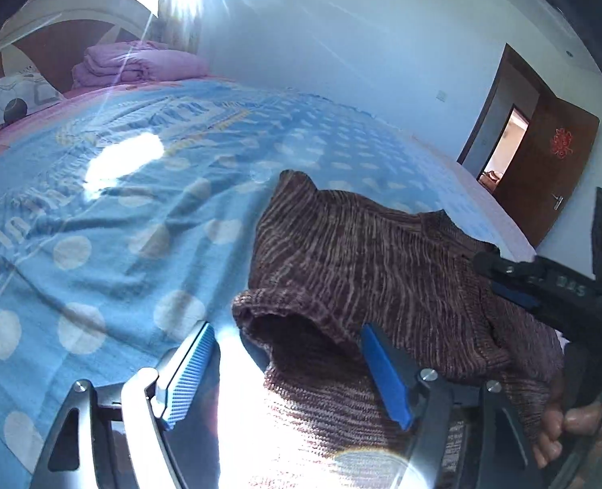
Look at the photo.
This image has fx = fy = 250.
> Looking at this photo, what's the depth of pixel column 351, row 313?
a: 273 millimetres
b: 133 millimetres
c: 31 millimetres
d: 64 millimetres
b
> Range to pixel column 197, row 186?
a: 106 millimetres
b: 193 millimetres
c: 354 millimetres
b
> Which object lies further away from the lens, pixel column 495, row 220 or pixel column 226, row 308?
a: pixel column 495, row 220
b: pixel column 226, row 308
a
> Pixel column 201, row 409 — depth?
a: 54 millimetres
b: 80 millimetres
b
